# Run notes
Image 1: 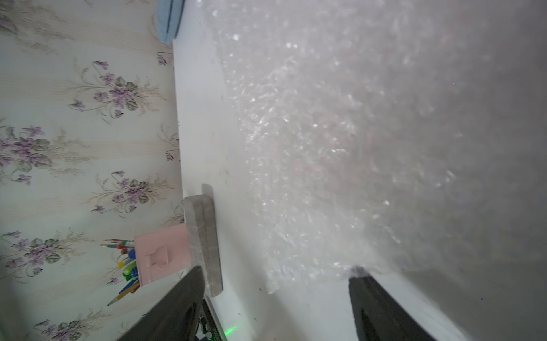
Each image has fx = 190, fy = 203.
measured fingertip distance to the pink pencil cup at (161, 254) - 14 in.
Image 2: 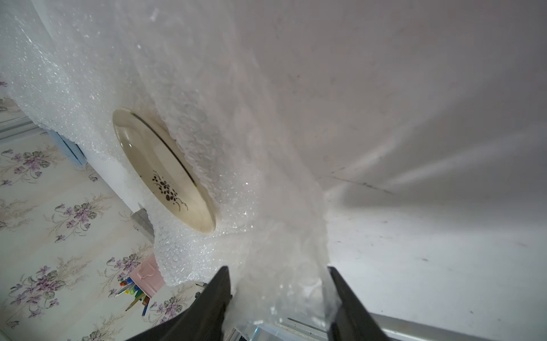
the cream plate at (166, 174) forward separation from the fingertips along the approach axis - 6 in.
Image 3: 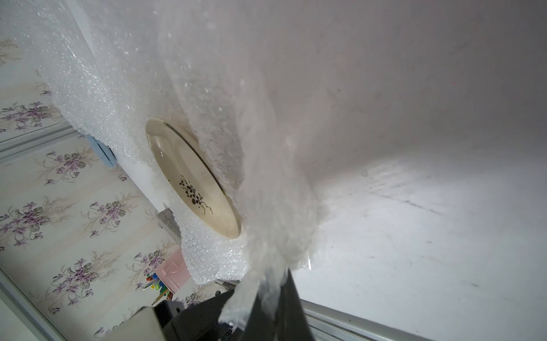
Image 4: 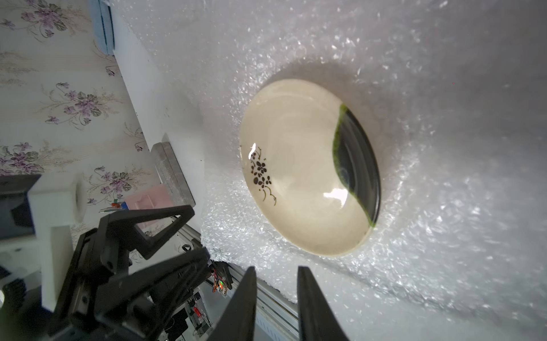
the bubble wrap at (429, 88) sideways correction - Right 3 in.
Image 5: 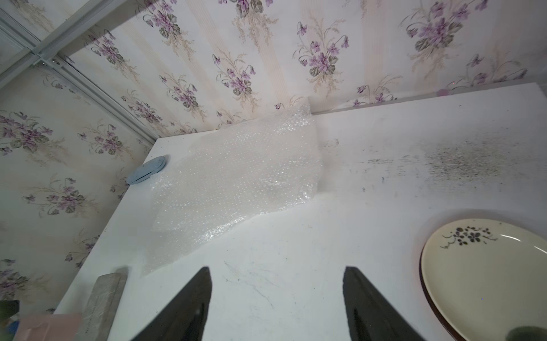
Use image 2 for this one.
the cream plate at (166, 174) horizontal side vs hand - Left.
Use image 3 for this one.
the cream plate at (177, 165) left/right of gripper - Left.
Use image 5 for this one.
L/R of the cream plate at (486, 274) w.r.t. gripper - Right.
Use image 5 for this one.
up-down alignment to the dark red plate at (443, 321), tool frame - Down 7 in.
